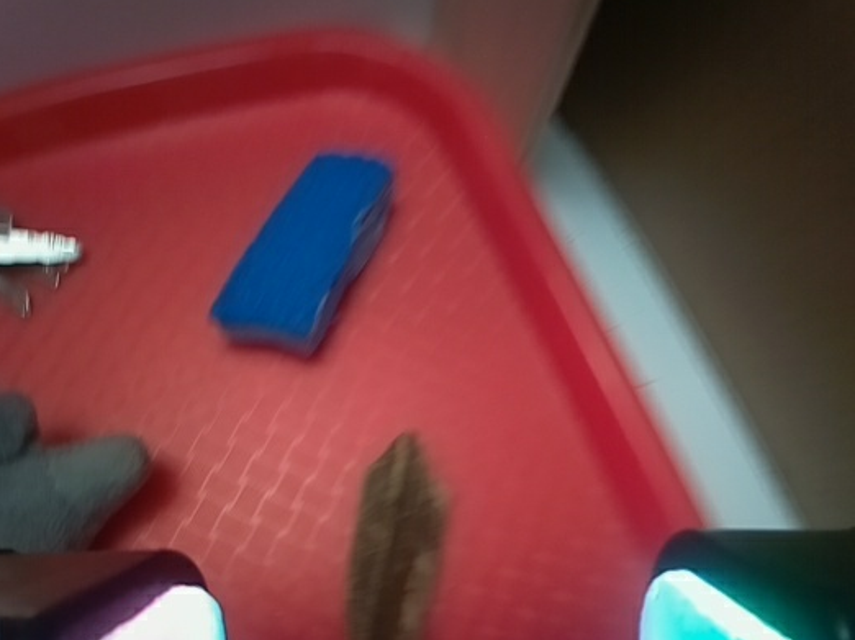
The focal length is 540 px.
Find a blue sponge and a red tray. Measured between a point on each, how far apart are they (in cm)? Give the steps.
Blue sponge: at (316, 241), depth ≈ 16.2 cm
Red tray: at (465, 342), depth ≈ 17.6 cm
Difference across the image ≈ 5.5 cm
Depth difference = 17.6 - 16.2 = 1.4 cm
Straight-line distance = √(difference across the image² + depth difference²) = √(5.5² + 1.4²) = 5.7 cm
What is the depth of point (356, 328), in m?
0.173
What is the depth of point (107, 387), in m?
0.156
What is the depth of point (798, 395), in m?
0.164
